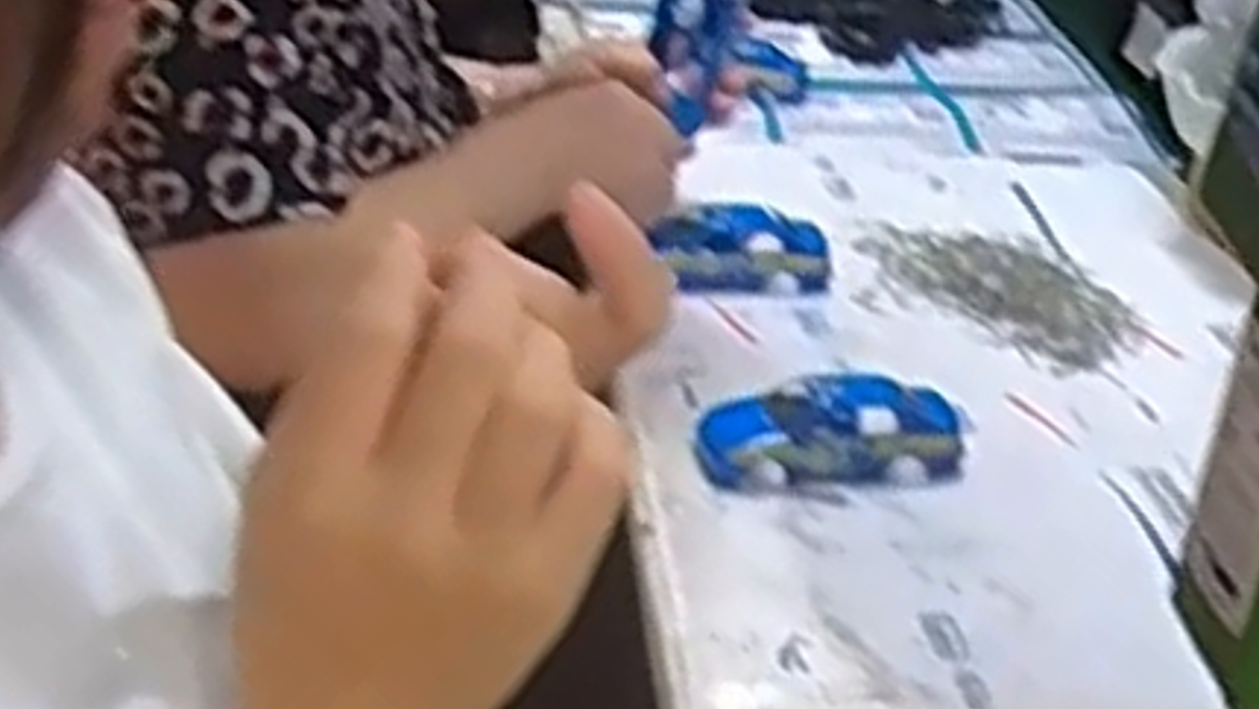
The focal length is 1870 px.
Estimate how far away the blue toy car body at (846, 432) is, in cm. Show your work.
Edges: (693, 441), (965, 427)
Actual size ≈ 13.7 cm
Apparent size = √((965 - 693)² + (441 - 427)²) = 272 px
Distance = focal length × actual size / apparent size = 1870 × 13.7 / 272 = 94.2 cm
